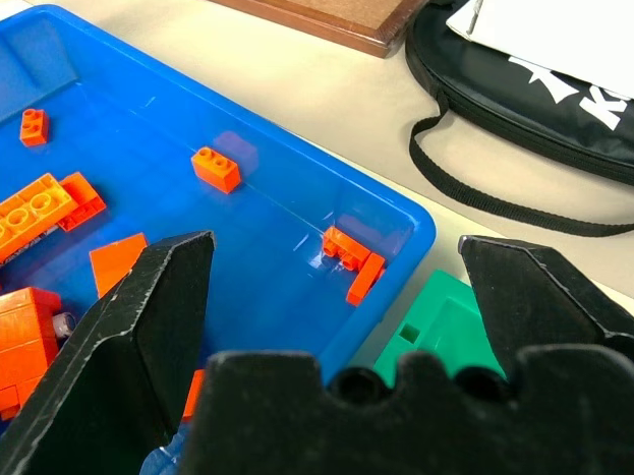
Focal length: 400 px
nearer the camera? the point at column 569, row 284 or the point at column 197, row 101 The point at column 569, row 284
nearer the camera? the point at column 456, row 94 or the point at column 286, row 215 The point at column 286, row 215
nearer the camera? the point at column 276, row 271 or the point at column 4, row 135 The point at column 276, row 271
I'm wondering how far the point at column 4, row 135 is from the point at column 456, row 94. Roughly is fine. 343mm
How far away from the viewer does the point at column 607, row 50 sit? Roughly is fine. 277mm
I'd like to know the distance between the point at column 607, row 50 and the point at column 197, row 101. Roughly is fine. 278mm
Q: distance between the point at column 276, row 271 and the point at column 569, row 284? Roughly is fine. 174mm
